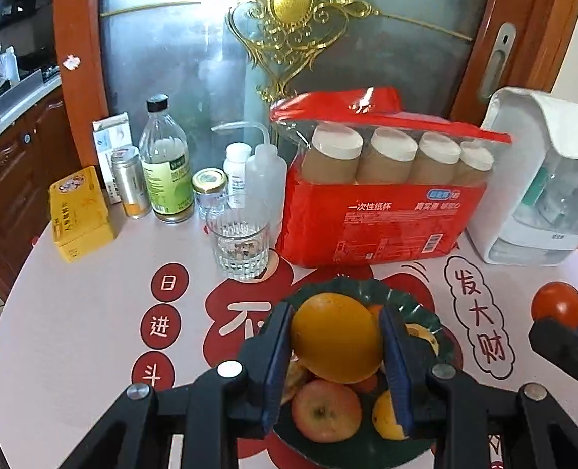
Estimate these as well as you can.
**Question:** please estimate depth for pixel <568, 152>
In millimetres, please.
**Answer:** About 262 mm.

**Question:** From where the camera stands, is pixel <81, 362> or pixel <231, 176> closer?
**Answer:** Pixel <81, 362>.

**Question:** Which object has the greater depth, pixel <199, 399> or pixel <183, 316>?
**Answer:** Pixel <183, 316>.

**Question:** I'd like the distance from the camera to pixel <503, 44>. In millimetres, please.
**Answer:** About 345 mm.

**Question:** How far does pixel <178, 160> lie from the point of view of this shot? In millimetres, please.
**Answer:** About 407 mm.

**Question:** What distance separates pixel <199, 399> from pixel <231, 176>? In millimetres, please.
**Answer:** About 417 mm.

